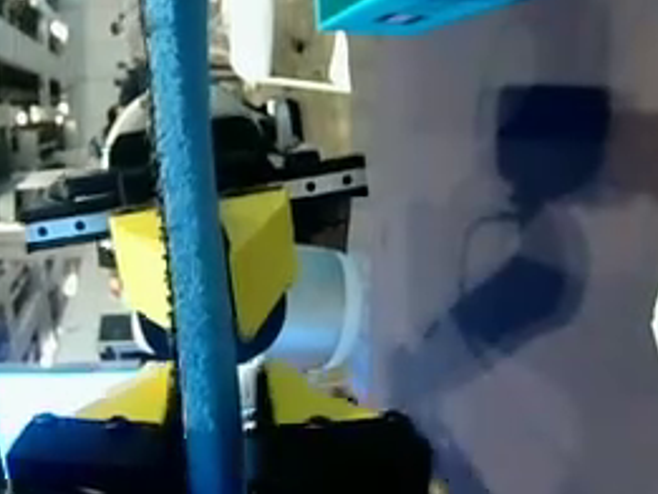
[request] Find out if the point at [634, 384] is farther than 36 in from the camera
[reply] No
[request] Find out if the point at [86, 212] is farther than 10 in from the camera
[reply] No
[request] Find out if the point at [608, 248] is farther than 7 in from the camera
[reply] Yes
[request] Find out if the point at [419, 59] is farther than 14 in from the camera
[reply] Yes
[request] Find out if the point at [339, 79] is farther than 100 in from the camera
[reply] No
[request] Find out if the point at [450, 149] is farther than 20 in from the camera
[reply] Yes
